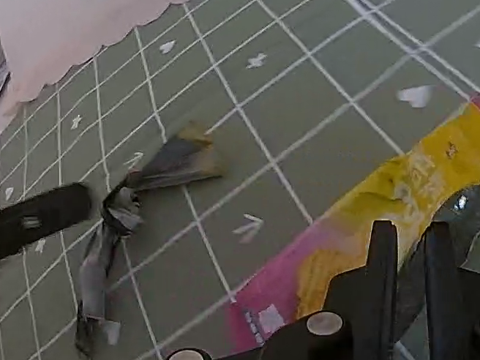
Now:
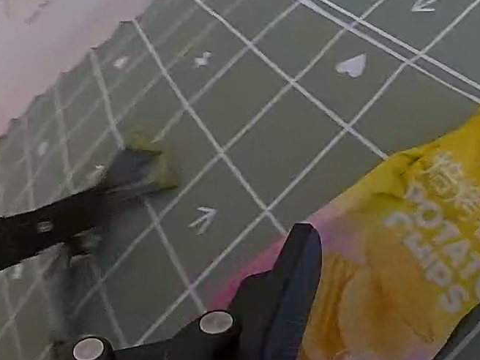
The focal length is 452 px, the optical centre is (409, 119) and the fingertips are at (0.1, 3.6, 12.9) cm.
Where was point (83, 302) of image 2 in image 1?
[112, 288]
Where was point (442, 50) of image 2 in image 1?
out of view
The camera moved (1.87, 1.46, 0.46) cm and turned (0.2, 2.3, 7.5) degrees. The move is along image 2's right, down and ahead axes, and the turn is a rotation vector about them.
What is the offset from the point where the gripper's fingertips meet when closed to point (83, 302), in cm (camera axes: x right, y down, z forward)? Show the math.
Same point in image 1: (112, 288)
Lens distortion: large, but it mostly cancels out here
Without the rotation = (112, 288) rotated by (-0.2, -2.3, -7.5) degrees = (111, 334)
Parallax in y = 334 - 302 = 32 px
Pixels from centre = 334 - 119 = 215 px
Depth = (focal length × move down - pixels from centre × move ahead) / parallax = (452 × 1.46 - 215 × 0.46) / 32 = (659.92 - 98.9) / 32 = 561.02 / 32 = 17.5 cm
Right of the camera ≈ -17.0 cm
Down from the camera ≈ 9.6 cm
Offset = (right, down, depth) - fingertips = (-17.0, 9.6, 17.5) - (0.1, 3.6, 12.9) = (-17.1, 6.0, 4.6) cm
Is that point where the fingertips would close? no
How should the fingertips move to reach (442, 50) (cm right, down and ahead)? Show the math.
Same point in image 1: out of view, so can't triangulate
Estimated depth ≈ 19.9 cm
Right of the camera = (x - centre x) × depth / focal length = (442 - 409) × 19.9 / 452 = 1.5 cm
Down from the camera = (y - centre y) × depth / focal length = (50 - 119) × 19.9 / 452 = -3.0 cm
Offset = (right, down, depth) - fingertips = (1.5, -3.0, 19.9) - (0.1, 3.6, 12.9) = (1.4, -6.6, 7.0) cm
Is that point where the fingertips would close? no
